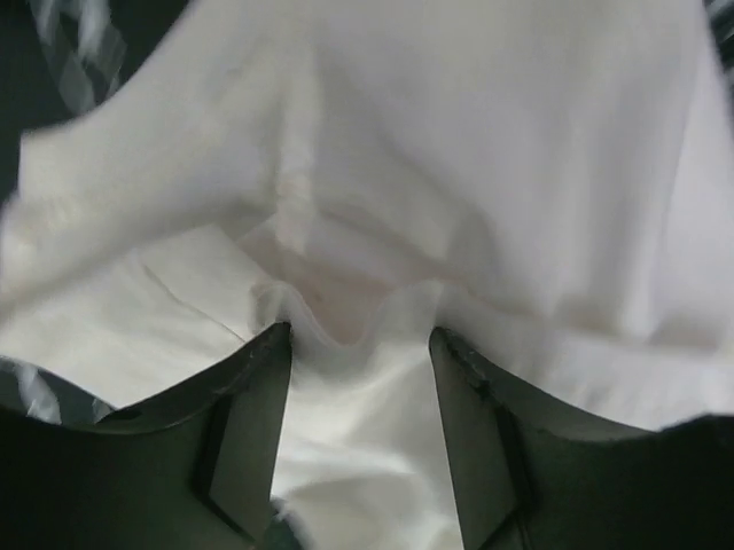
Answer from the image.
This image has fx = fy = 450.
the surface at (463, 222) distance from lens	14.1 cm
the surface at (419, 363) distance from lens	15.6 cm
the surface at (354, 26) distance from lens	12.2 cm
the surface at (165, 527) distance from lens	6.5 cm
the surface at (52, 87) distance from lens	13.6 cm
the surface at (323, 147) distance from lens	13.7 cm
